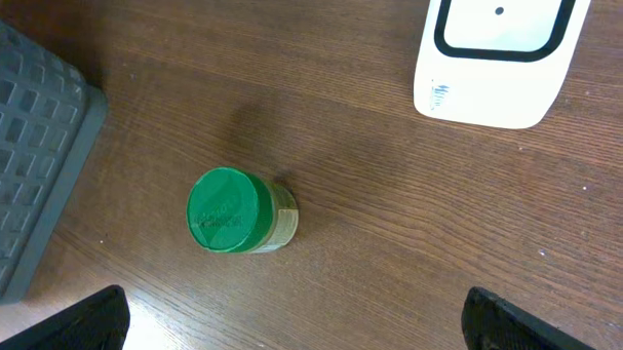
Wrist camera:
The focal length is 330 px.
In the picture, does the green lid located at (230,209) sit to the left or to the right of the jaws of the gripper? left
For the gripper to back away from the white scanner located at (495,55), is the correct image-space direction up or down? down
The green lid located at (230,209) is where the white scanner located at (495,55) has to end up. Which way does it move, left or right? left
